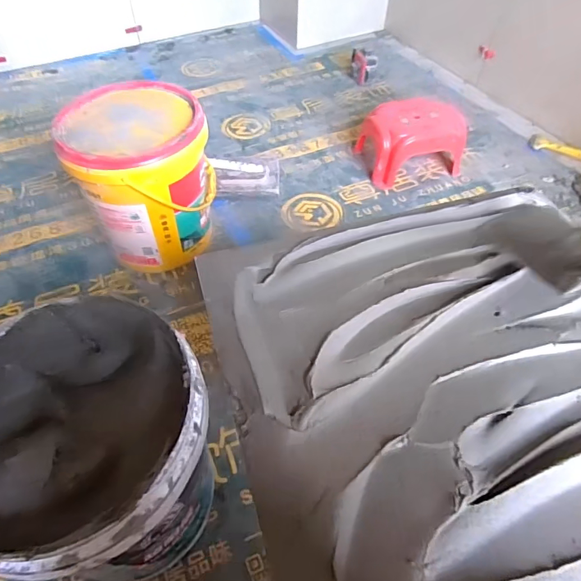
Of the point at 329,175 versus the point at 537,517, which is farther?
the point at 329,175

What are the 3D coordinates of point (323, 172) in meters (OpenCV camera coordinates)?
(0.097, -0.363, 1.355)

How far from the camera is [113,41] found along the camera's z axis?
1898 millimetres

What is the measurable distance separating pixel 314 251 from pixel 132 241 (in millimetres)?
552

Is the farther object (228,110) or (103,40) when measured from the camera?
(103,40)

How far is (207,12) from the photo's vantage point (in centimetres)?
196.5

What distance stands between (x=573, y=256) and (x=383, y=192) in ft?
2.44

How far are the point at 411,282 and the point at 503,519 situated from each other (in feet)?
0.95

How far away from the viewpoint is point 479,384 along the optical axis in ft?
1.71

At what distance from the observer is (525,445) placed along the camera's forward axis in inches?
19.09

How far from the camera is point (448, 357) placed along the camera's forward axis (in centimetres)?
54.0

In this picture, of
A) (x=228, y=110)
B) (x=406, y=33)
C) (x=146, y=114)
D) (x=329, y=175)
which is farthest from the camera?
(x=406, y=33)

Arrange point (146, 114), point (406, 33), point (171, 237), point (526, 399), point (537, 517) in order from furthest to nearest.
point (406, 33), point (171, 237), point (146, 114), point (526, 399), point (537, 517)

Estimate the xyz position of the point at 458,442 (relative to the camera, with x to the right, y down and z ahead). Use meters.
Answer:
(0.173, 0.157, 0.480)

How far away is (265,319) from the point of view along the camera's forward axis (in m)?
0.56

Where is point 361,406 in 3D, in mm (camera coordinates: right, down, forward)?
(78, 128, 504)

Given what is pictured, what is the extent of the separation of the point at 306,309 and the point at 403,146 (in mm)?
837

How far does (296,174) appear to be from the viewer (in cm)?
135.0

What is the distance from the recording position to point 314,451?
1.521 ft

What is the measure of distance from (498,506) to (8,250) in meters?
1.23

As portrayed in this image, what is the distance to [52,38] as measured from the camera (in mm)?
1809

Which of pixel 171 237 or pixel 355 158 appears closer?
pixel 171 237

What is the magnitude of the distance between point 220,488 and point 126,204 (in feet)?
1.91
